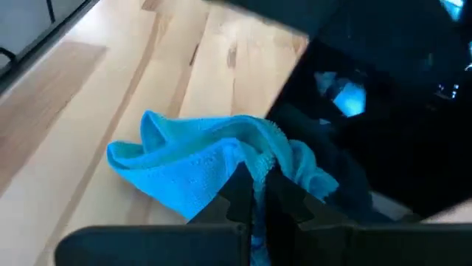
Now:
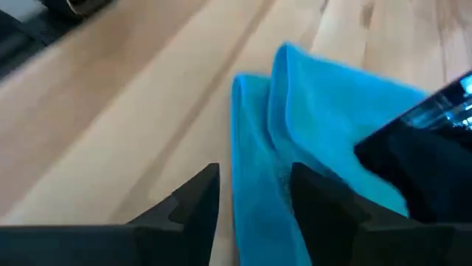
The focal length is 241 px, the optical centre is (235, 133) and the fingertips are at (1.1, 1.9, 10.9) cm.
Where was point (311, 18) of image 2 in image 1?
[181, 73]
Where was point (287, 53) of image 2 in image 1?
[152, 119]
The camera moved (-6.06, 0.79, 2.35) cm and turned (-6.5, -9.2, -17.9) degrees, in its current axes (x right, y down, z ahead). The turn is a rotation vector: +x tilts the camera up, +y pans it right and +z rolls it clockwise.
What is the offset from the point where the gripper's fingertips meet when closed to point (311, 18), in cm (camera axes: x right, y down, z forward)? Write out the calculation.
In image 1: (181, 73)
Lens distortion: small
With the camera's turn undone = (181, 73) rotated by (6.5, 9.2, 17.9) degrees = (244, 36)
Shift in x = 244 − 311 = -67 px
Pixels from centre = 244 − 235 = 9 px
Depth = (focal length × move right − pixels from centre × move ahead) / shift = (241 × (-6.06) − 9 × 2.35) / (-67) = (-1460.46 − 21.15) / (-67) = -1481.61 / (-67) = 22.1 cm
Right of the camera = (x − centre x) × depth / focal length = (311 − 235) × 22.1 / 241 = 7.0 cm
Down from the camera = (y − centre y) × depth / focal length = (18 − 133) × 22.1 / 241 = -10.5 cm
From the fingertips = (right, down, depth) − fingertips = (7.0, -10.5, 22.1) − (1.1, 1.9, 10.9) = (5.9, -12.4, 11.2) cm
Between the fingers? no
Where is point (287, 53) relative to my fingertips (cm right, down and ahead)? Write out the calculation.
In image 1: (152, 119)
Lens distortion: small
With the camera's turn undone = (152, 119) rotated by (6.5, 9.2, 17.9) degrees = (204, 74)
Shift in x = 204 − 287 = -83 px
Pixels from centre = 204 − 235 = -31 px
Depth = (focal length × move right − pixels from centre × move ahead) / shift = (241 × (-6.06) − (-31) × 2.35) / (-83) = (-1460.46 − (-72.85)) / (-83) = -1387.61 / (-83) = 16.7 cm
Right of the camera = (x − centre x) × depth / focal length = (287 − 235) × 16.7 / 241 = 3.6 cm
Down from the camera = (y − centre y) × depth / focal length = (53 − 133) × 16.7 / 241 = -5.5 cm
From the fingertips = (right, down, depth) − fingertips = (3.6, -5.5, 16.7) − (1.1, 1.9, 10.9) = (2.5, -7.4, 5.8) cm
Between the fingers? no
